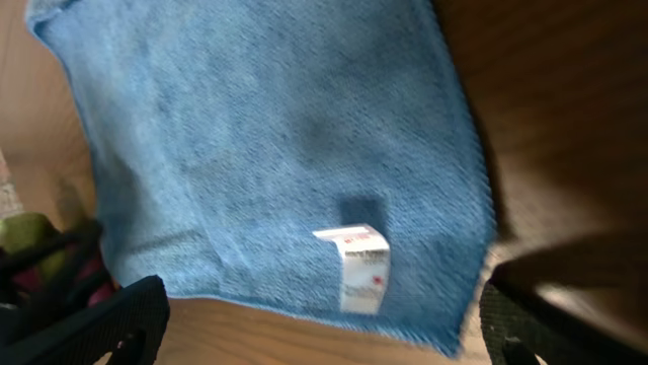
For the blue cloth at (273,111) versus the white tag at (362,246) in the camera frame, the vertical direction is up.
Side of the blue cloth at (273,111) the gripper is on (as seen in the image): right
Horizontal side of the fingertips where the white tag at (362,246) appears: right
